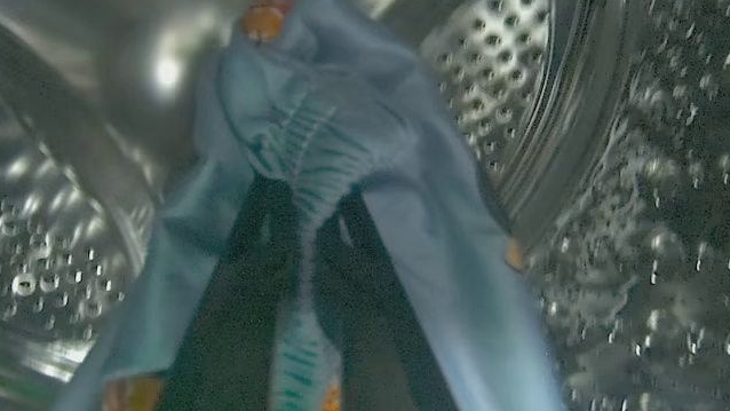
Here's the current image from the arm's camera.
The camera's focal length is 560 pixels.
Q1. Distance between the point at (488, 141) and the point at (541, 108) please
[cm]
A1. ~4.3 cm.

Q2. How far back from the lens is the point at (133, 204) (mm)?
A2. ~342 mm.

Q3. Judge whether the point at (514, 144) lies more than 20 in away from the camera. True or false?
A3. False.

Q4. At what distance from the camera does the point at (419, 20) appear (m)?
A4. ~0.331 m.

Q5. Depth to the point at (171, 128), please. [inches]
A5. ~12.8 in.

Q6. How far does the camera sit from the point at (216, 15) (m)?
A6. ~0.302 m.

